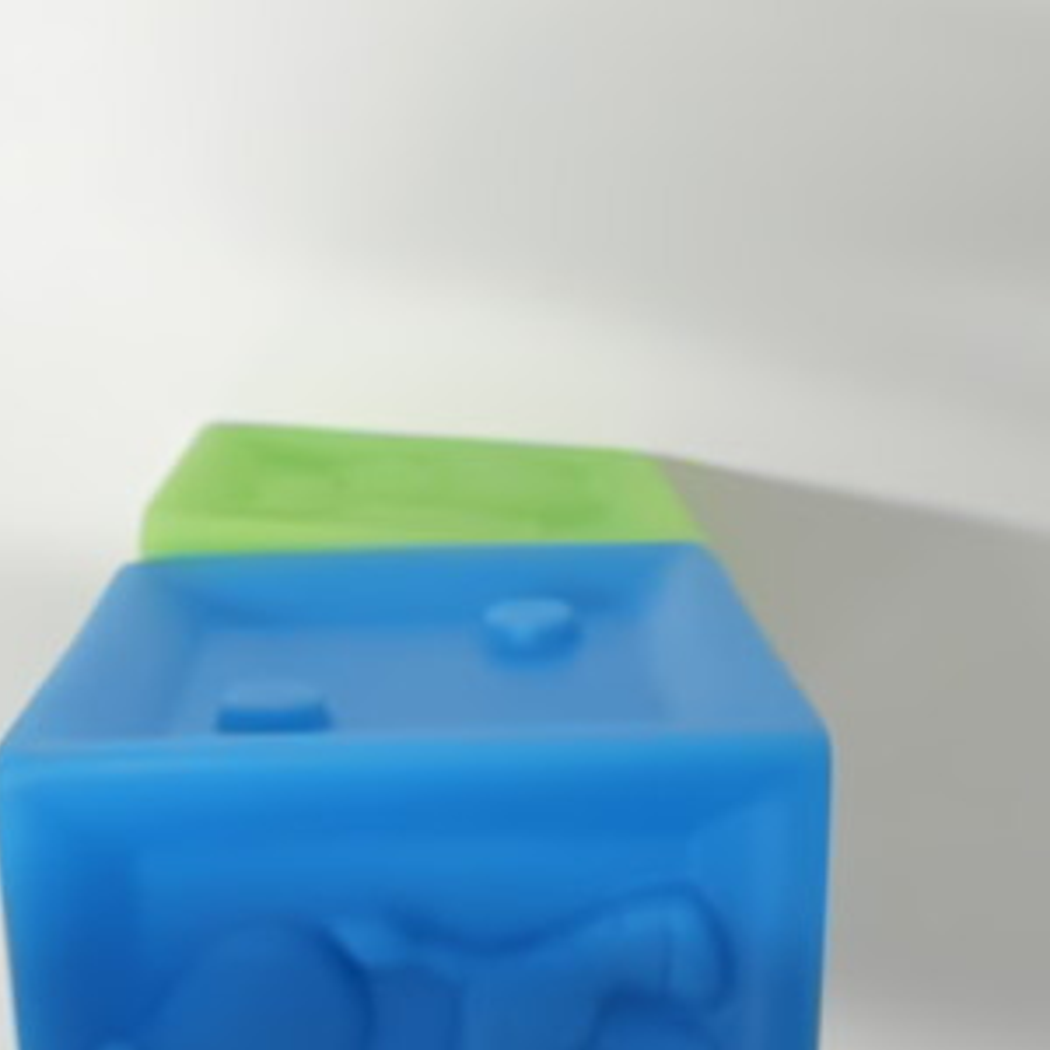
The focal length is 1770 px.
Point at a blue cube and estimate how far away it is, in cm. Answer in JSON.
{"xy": [418, 855], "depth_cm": 11.6}
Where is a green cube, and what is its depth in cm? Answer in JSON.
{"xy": [253, 488], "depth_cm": 18.3}
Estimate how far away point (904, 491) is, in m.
0.21
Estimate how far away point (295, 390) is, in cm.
20.3
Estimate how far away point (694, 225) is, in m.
0.20
